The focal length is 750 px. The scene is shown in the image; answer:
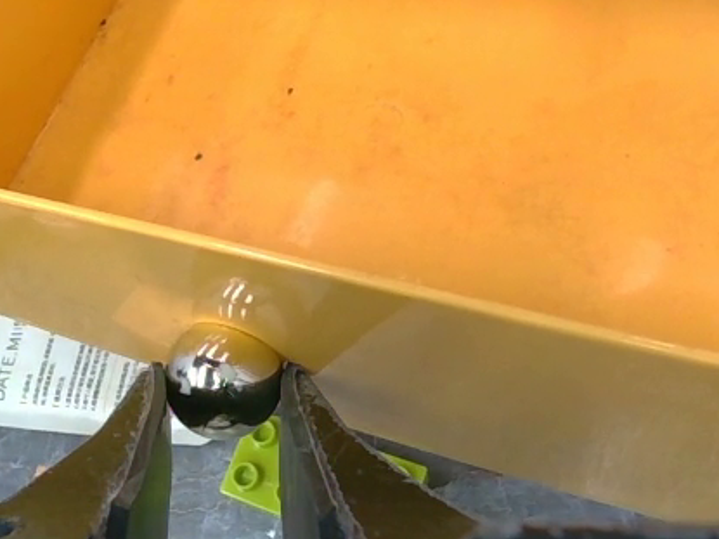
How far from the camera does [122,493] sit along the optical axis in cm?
8.2

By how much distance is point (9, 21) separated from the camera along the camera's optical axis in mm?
202

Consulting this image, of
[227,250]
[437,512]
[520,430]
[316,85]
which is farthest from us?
[316,85]

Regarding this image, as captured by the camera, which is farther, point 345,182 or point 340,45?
point 340,45

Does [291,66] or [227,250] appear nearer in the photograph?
[227,250]

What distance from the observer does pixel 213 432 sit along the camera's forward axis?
136mm

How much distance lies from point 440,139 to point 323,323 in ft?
0.329

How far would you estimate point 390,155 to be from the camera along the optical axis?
214 mm

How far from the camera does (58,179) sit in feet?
0.712

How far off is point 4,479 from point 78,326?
0.145m

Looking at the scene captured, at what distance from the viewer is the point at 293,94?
0.225 m

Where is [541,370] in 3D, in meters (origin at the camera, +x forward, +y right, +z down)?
(0.124, 0.028, 0.016)

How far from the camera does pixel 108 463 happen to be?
0.091m

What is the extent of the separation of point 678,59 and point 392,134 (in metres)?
0.078

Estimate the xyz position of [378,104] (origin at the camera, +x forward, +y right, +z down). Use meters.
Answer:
(0.221, 0.004, -0.047)

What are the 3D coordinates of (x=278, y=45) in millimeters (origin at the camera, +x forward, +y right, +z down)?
(233, -26, -69)

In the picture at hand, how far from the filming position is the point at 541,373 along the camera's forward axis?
12.4 cm

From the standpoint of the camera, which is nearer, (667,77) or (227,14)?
(667,77)

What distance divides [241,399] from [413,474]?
0.140 meters

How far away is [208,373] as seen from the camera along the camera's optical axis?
0.133 metres

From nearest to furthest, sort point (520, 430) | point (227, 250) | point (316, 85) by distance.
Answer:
point (227, 250), point (520, 430), point (316, 85)

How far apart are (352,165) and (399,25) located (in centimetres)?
5.0

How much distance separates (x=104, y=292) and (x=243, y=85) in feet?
0.326
